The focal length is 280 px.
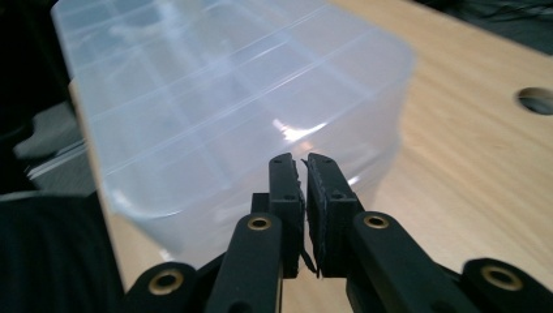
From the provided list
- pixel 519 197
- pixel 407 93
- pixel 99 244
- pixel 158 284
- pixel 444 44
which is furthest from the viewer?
pixel 444 44

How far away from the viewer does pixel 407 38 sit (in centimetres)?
45.7

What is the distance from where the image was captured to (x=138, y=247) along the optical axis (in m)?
0.31

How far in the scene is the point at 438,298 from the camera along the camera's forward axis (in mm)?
46

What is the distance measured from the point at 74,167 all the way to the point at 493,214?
147.9cm

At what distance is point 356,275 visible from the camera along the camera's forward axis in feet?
0.23

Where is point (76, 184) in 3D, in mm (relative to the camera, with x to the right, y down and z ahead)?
(-850, 120, 1199)

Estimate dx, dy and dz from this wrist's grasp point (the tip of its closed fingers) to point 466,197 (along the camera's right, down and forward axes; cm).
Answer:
(18.6, 3.6, 17.5)

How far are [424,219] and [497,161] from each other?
0.11 meters

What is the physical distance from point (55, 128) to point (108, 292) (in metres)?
1.46

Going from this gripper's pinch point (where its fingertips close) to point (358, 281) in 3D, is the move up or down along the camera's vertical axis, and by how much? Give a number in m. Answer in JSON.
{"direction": "down", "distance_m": 0.023}

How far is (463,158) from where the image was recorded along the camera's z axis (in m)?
0.31

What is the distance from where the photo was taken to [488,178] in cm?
29.6

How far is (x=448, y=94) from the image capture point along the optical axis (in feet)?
1.23

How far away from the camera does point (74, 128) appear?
138.2cm

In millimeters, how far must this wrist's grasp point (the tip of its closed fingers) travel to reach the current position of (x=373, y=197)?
216

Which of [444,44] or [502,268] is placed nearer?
[502,268]

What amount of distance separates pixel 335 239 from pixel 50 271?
326 millimetres

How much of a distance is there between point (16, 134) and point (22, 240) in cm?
19.9

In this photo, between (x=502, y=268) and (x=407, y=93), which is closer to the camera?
(x=502, y=268)

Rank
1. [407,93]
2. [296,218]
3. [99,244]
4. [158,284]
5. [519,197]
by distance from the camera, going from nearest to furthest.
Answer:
1. [158,284]
2. [296,218]
3. [519,197]
4. [99,244]
5. [407,93]

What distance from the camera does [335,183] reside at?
0.277ft

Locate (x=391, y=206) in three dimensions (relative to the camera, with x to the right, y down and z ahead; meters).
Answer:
(0.120, 0.052, 0.293)

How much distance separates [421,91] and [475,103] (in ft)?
0.21

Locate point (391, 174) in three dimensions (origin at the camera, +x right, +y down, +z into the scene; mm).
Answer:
(129, 20, 316)

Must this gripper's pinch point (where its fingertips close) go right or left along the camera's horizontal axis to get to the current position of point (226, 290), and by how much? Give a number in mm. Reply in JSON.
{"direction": "left", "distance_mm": 17}
